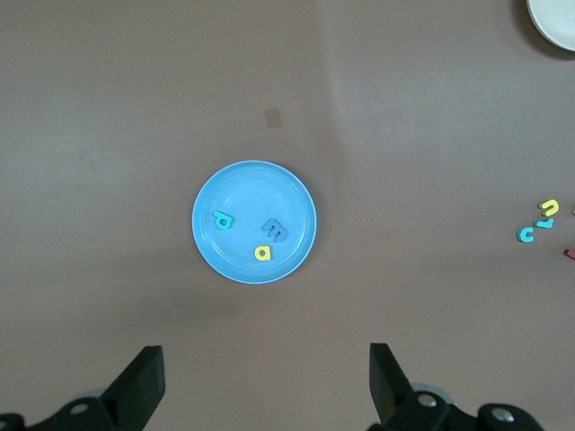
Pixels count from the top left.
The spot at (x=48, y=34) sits 21.4 in from the camera.
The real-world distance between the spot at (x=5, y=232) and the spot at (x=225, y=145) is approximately 15.9 in.
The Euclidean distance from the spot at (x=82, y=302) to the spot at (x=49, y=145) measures 10.6 in.
